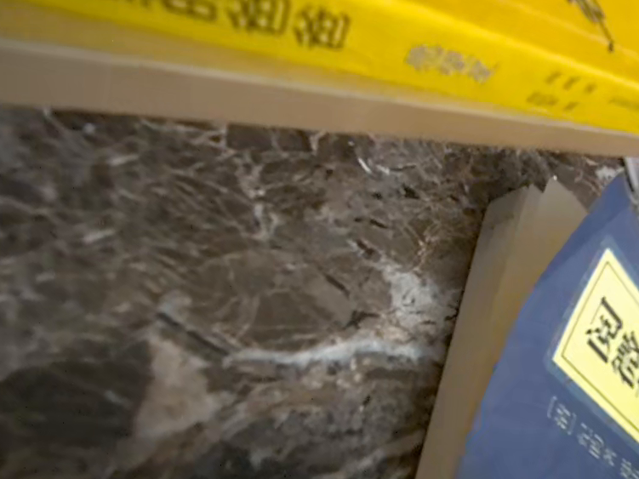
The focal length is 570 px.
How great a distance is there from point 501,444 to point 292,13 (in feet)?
0.273

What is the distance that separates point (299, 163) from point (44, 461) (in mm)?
66

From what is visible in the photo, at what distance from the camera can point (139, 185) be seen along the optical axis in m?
0.108

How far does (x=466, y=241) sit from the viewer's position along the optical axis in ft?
0.471

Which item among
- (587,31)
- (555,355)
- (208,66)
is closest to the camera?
(208,66)

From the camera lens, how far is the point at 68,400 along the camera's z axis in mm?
92

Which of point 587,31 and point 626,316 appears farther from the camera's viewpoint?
point 626,316

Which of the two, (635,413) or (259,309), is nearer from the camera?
(259,309)

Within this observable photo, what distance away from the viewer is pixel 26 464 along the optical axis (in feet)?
0.287

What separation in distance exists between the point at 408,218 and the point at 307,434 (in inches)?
2.10

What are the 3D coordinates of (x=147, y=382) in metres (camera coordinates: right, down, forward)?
(-0.025, 0.021, 0.097)

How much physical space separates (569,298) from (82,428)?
0.326 feet

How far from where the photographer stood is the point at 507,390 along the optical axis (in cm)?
11.4

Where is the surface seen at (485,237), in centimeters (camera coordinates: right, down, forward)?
(4.3, -0.1, 14.2)

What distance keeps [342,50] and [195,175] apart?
4.4 centimetres

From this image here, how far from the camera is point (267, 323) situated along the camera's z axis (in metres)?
0.110

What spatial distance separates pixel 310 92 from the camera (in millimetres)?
86

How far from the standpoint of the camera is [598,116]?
0.367 feet

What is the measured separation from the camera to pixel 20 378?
91 mm

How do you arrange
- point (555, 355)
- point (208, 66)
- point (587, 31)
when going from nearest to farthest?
1. point (208, 66)
2. point (587, 31)
3. point (555, 355)

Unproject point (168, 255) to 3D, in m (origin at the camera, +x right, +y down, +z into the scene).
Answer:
(-0.023, 0.003, 0.106)

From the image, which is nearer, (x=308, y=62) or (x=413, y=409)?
(x=308, y=62)

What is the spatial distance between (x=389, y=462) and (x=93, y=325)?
0.184 ft
